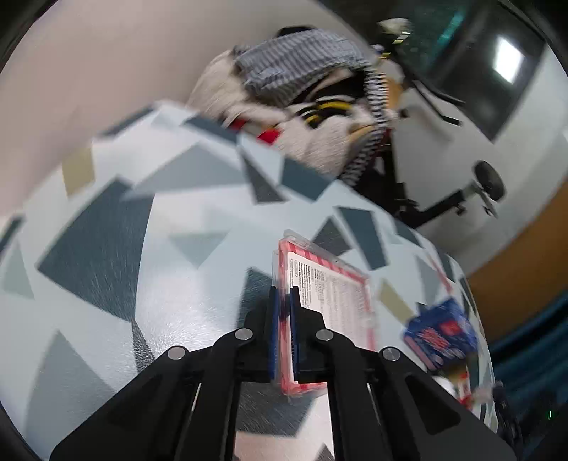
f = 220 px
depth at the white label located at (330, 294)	6 inches
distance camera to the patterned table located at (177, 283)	6 inches
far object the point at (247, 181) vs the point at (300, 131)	The point at (300, 131)
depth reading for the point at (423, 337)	8 inches
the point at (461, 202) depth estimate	29 inches
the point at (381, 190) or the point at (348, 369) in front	The point at (348, 369)
